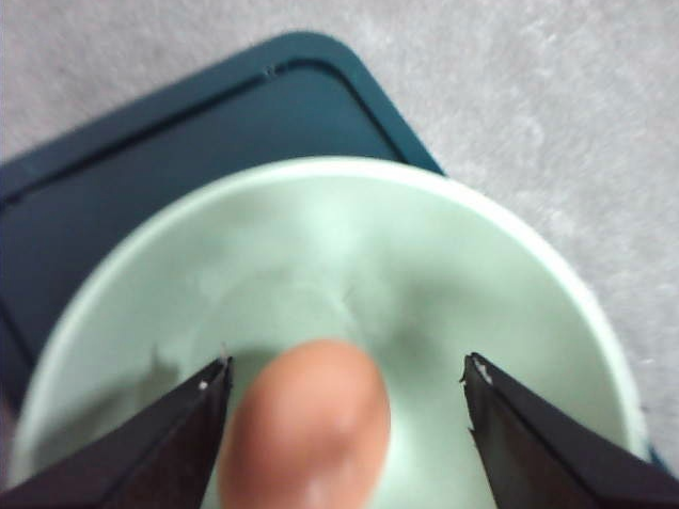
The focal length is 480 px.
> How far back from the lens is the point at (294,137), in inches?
I'd say 7.5 in.
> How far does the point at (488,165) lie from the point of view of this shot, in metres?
Around 0.201 m.
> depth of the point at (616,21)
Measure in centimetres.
Depth: 23.3 cm.
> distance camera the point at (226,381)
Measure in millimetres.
Estimated at 120 mm.
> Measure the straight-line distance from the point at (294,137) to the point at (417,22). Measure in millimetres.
Roughly 84 mm in a straight line.
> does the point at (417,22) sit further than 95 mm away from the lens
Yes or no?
Yes
